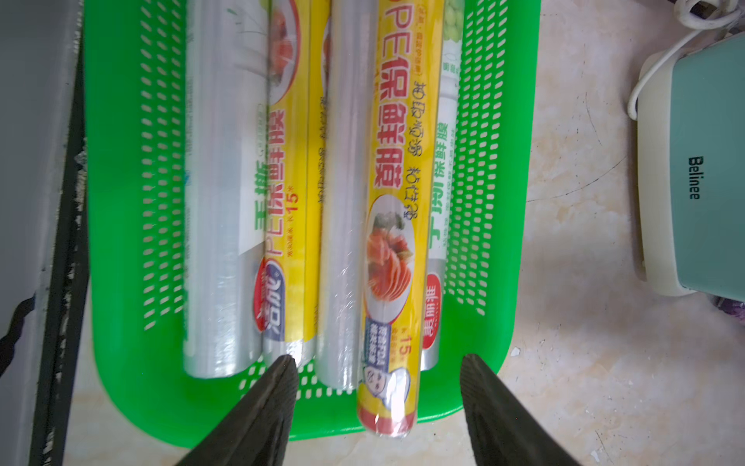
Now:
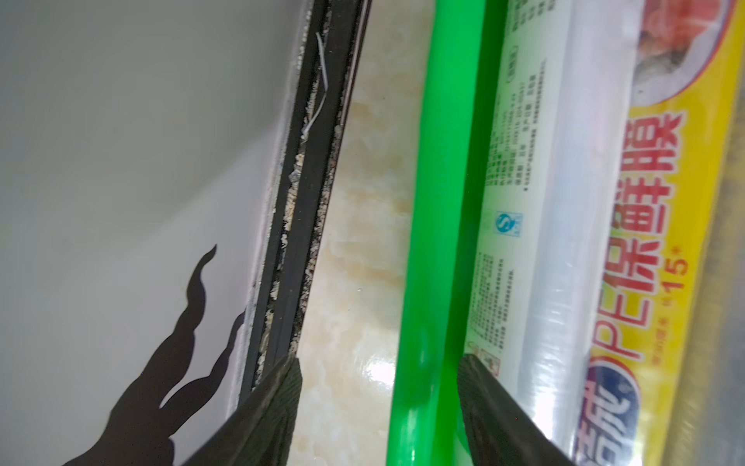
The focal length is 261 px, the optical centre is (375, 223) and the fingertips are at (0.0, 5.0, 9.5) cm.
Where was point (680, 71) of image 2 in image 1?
[281, 85]
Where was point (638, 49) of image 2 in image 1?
[267, 70]
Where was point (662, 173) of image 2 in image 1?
[280, 144]
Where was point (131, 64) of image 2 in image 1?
out of view
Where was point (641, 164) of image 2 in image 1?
[272, 139]
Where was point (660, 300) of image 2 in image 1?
[286, 218]
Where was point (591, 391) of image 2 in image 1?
[266, 281]
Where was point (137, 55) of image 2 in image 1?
out of view
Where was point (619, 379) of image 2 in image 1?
[274, 269]
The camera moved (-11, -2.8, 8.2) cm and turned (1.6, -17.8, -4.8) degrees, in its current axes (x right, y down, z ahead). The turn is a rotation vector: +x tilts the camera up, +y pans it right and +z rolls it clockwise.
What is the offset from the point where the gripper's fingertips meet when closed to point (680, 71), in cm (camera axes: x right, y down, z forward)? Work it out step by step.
Match in image 1: (281, 85)
Lens distortion: small
Corrected for the turn = (281, 85) rotated by (-1.6, 17.8, 4.8) degrees = (377, 97)
Parallax in x = 377 - 680 = -303 px
Pixels from centre = 377 - 375 = 2 px
Depth = (focal length * move right - pixels from centre * move ahead) / parallax = (261 * (-11) - 2 * 8.2) / (-303) = (-2871 - 16.4) / (-303) = -2887.4 / (-303) = 9.5 cm
Right of the camera ~ 11.2 cm
Down from the camera ~ -5.2 cm
From the fingertips = (right, down, depth) - fingertips = (11.2, -5.2, 9.5) - (0.0, 5.0, 9.5) = (11.2, -10.2, 0.0) cm
Between the fingers? no
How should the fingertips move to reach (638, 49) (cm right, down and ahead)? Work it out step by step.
Match in image 1: (267, 70)
Lens distortion: small
Corrected for the turn = (267, 70) rotated by (-1.6, 17.8, 4.8) degrees = (366, 85)
Parallax in x = 366 - 638 = -272 px
Pixels from centre = 366 - 375 = -9 px
Depth = (focal length * move right - pixels from centre * move ahead) / parallax = (261 * (-11) - (-9) * 8.2) / (-272) = (-2871 - (-73.8)) / (-272) = -2797.2 / (-272) = 10.3 cm
Right of the camera ~ 10.5 cm
Down from the camera ~ -6.5 cm
From the fingertips = (right, down, depth) - fingertips = (10.5, -6.5, 10.3) - (0.0, 5.0, 9.5) = (10.5, -11.5, 0.8) cm
Between the fingers? no
